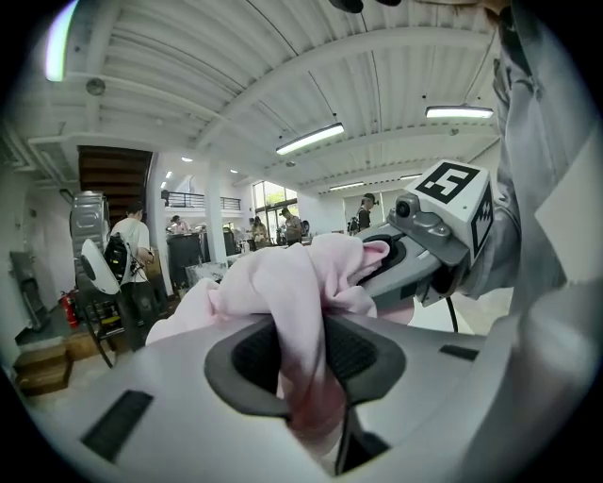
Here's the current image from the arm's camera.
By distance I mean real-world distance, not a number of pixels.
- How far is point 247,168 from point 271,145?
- ~0.82 m
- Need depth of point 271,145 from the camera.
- ~2.48 m
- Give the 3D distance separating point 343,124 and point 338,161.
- ~1.46 m
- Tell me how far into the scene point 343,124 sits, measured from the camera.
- ~1.96 m
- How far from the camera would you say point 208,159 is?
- ~2.09 m
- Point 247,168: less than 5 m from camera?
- yes
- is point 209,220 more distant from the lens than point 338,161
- no
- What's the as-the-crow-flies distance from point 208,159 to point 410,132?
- ~3.71 m
